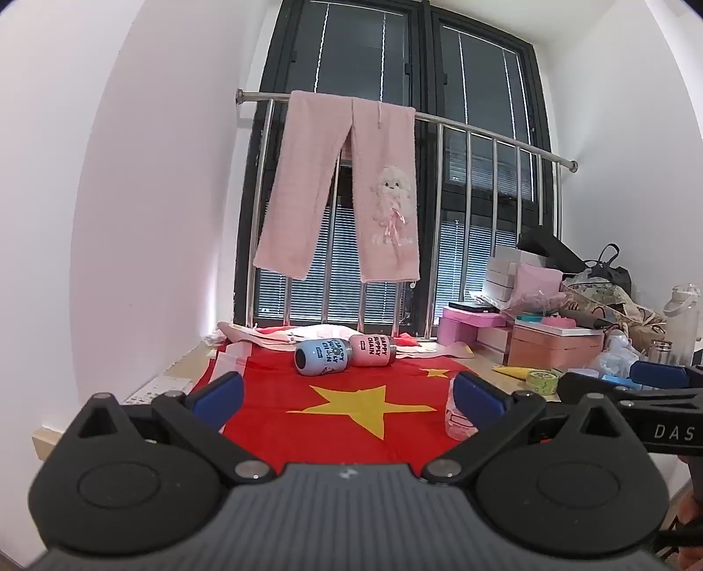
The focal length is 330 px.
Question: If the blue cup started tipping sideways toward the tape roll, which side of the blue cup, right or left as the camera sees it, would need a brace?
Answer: right

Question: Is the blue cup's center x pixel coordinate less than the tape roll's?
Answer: yes

